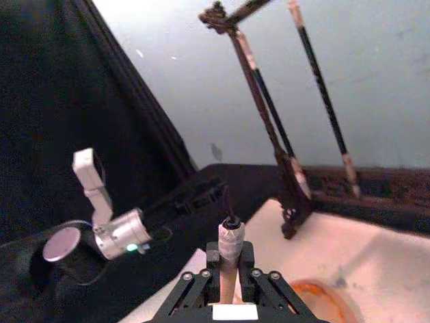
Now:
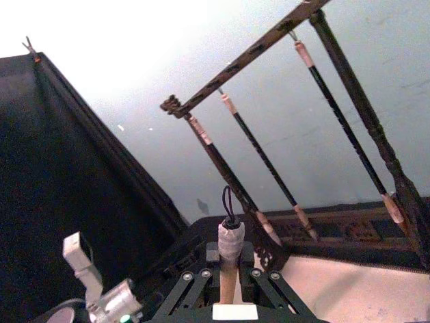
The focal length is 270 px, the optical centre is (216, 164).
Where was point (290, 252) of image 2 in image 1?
[316, 208]
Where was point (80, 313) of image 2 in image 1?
[86, 234]
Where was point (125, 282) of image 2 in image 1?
[135, 211]
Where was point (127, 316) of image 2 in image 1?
[134, 245]
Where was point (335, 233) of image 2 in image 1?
[383, 193]
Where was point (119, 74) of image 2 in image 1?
out of view
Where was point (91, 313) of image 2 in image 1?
[98, 237]
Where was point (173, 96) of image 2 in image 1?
[218, 3]
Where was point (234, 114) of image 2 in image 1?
[300, 28]
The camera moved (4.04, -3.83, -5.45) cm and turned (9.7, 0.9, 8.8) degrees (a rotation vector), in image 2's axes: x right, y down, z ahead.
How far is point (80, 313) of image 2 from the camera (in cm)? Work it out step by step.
Same point in image 1: (86, 234)
Lens distortion: small
Corrected for the turn = (86, 234) rotated by (-9.7, -0.9, -8.8) degrees = (88, 308)
Disparity in x = 88 - 80 = 8 px, too small to triangulate
Depth ≈ 43.7 cm
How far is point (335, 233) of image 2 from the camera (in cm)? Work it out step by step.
Same point in image 1: (383, 193)
Lens distortion: small
Corrected for the turn = (383, 193) rotated by (-9.7, -0.9, -8.8) degrees = (387, 213)
Disparity in x = 387 - 335 = 52 px
Pixels from centre = 387 - 216 = 171 px
Depth = (focal length * move right - pixels from centre * move ahead) / disparity = (270 * 4.04 - 171 * (-5.45)) / 52 = (1090.8 - (-931.95)) / 52 = 2022.75 / 52 = 38.9 cm
